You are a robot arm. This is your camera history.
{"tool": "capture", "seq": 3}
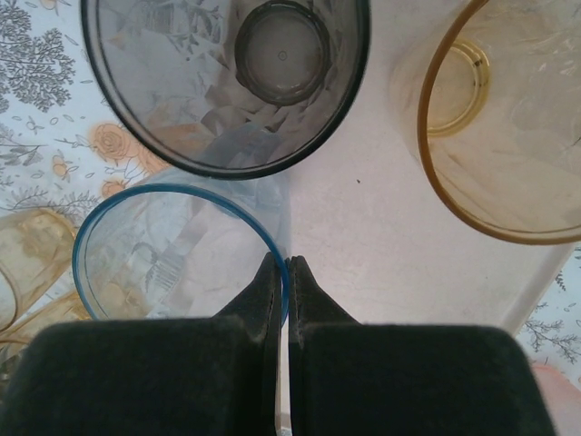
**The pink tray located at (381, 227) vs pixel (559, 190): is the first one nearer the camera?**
No.

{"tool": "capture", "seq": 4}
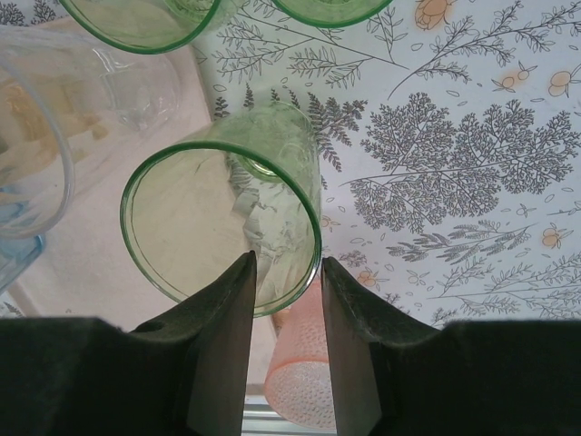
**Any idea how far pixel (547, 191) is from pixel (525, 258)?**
Roughly 5.9 cm.

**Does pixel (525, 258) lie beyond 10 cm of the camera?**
Yes.

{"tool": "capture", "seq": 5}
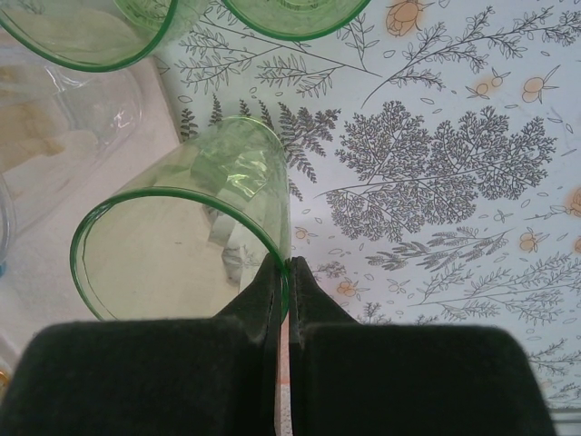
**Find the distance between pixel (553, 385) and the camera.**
Pixel (553, 385) sits about 35.0 cm away.

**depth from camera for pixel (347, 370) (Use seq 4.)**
7.8 cm from the camera.

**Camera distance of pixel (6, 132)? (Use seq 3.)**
Roughly 27.0 cm.

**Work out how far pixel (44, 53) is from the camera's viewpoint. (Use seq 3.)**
Roughly 24.5 cm.

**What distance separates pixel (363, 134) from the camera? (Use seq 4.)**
Depth: 25.4 cm.

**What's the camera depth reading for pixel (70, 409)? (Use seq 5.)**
About 3.0 cm from the camera.

